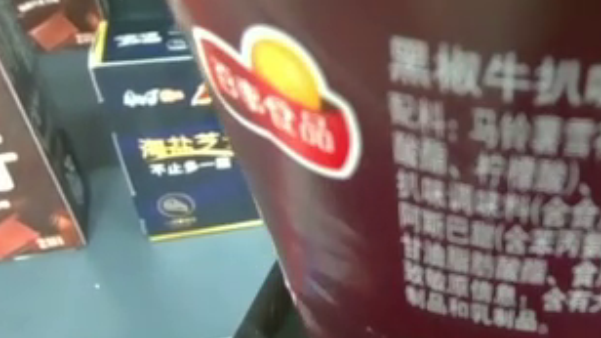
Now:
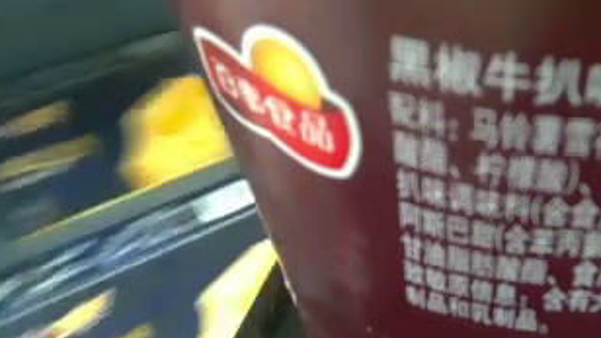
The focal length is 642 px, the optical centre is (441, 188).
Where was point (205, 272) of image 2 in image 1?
hidden
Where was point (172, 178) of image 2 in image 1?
hidden
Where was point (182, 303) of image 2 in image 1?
hidden
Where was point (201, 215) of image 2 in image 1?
hidden
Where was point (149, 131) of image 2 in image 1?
out of view
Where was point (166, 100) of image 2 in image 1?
out of view
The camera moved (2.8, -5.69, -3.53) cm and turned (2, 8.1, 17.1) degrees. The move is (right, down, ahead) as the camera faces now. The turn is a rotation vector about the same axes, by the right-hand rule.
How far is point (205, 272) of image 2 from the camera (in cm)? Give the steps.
Same point in image 1: hidden, so can't triangulate
Depth by eye ≈ 31.6 cm
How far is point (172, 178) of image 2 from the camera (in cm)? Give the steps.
Same point in image 1: hidden, so can't triangulate
Depth by eye ≈ 48.2 cm
